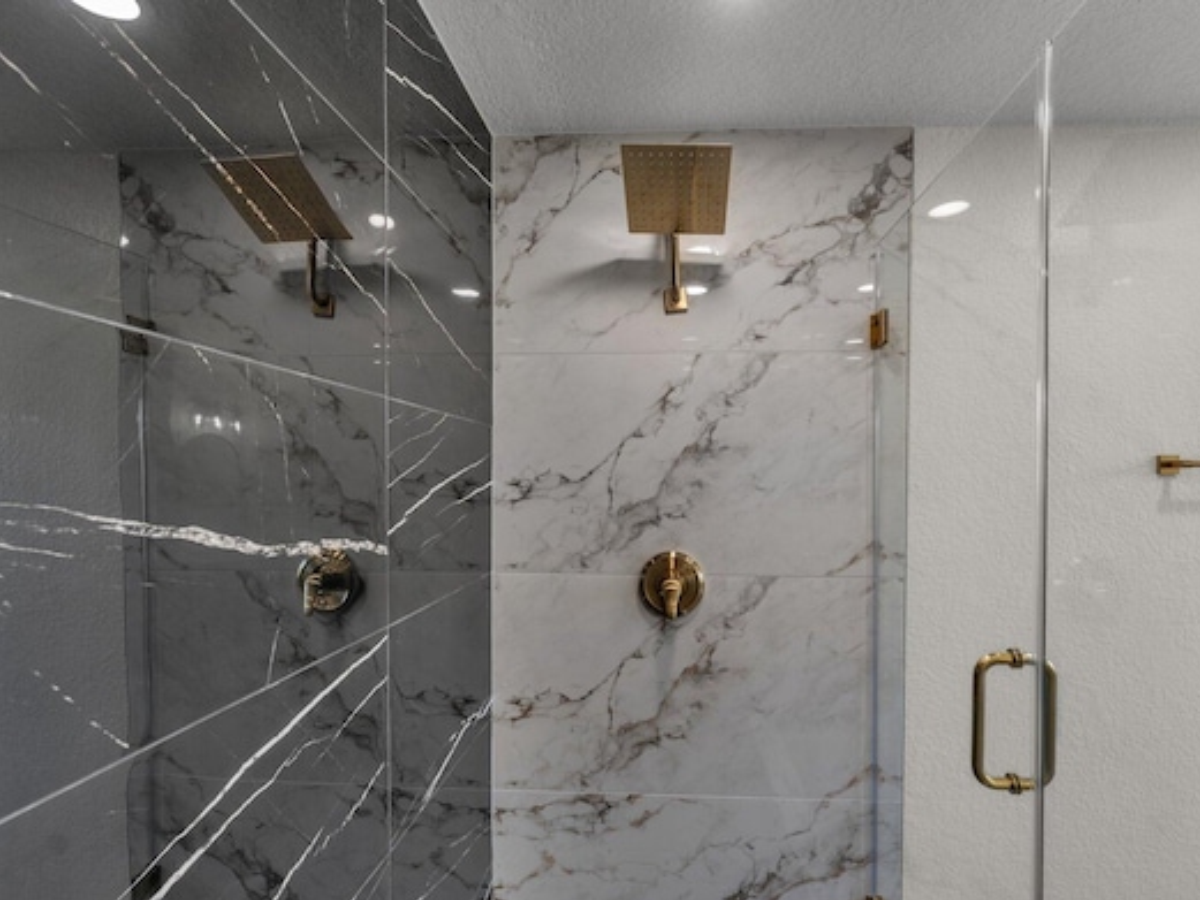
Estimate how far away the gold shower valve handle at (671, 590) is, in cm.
140.8
